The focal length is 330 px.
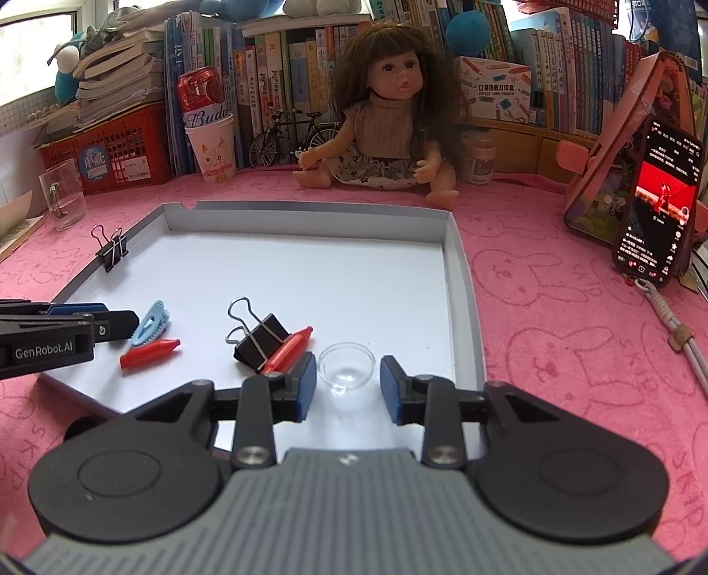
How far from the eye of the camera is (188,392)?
7.9cm

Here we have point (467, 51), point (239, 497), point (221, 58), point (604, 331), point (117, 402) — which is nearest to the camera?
point (239, 497)

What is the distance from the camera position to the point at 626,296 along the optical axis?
232mm

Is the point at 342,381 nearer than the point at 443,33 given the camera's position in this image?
Yes

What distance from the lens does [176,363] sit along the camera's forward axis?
0.615ft

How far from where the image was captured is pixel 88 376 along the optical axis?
17.1 centimetres

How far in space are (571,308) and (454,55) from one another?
1.346ft

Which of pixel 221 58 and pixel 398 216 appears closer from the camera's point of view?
pixel 398 216

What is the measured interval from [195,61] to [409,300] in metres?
0.516

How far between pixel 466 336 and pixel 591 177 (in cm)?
27.4

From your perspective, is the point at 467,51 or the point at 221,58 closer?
the point at 467,51

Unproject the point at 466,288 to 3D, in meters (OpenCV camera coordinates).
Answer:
(0.072, 0.004, 0.197)

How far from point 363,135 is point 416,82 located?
10.4 cm

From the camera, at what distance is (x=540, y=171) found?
17.71 inches

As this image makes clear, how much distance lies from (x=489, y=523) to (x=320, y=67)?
56.9cm

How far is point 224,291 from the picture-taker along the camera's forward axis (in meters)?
0.245

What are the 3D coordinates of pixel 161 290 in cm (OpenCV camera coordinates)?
(-16.0, 0.7, 24.7)

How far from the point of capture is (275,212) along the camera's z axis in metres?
0.304

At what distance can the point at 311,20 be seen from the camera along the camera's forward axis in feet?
1.298

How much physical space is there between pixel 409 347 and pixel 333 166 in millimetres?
308

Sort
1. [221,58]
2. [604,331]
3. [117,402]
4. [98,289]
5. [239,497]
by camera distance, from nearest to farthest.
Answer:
1. [239,497]
2. [117,402]
3. [604,331]
4. [98,289]
5. [221,58]

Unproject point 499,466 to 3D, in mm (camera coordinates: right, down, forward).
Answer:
(28, 34, 50)

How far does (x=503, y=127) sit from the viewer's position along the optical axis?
43.0cm
